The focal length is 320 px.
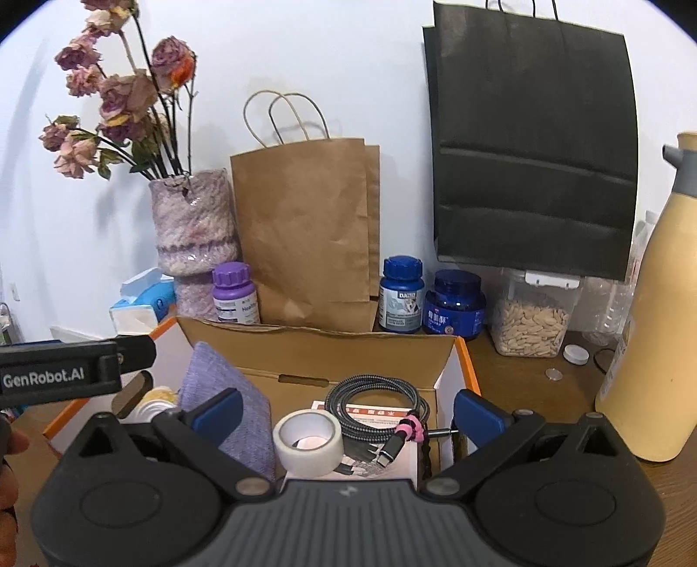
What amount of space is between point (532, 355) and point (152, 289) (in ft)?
1.940

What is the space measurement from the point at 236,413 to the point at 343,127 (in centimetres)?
42.4

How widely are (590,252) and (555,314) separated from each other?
0.094 metres

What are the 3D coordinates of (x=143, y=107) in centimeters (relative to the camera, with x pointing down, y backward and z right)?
(-25.1, -27.2, -25.0)

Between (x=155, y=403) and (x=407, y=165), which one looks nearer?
(x=155, y=403)

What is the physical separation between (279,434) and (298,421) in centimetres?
1.9

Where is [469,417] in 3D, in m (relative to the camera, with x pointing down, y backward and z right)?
(0.039, -0.112, 0.045)

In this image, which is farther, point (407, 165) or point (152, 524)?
point (407, 165)

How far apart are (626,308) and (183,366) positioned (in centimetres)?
66.3

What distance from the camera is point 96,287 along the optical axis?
65.5cm

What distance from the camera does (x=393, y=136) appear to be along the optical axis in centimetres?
40.1

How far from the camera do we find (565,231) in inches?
11.67

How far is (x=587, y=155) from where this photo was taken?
255 millimetres

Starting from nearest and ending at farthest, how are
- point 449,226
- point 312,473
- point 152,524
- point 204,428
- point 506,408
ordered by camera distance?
point 152,524 → point 204,428 → point 312,473 → point 506,408 → point 449,226

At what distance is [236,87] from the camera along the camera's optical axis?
1.311 ft

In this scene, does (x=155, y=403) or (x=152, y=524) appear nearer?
(x=152, y=524)

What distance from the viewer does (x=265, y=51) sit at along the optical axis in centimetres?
36.5

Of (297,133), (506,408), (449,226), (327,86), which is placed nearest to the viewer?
(506,408)

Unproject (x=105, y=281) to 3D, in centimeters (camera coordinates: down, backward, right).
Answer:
(-8.5, -63.8, -61.2)

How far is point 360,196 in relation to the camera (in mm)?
389

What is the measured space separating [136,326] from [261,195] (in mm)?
290

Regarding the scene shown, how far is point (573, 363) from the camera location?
0.361m

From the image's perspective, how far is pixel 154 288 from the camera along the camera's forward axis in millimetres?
479
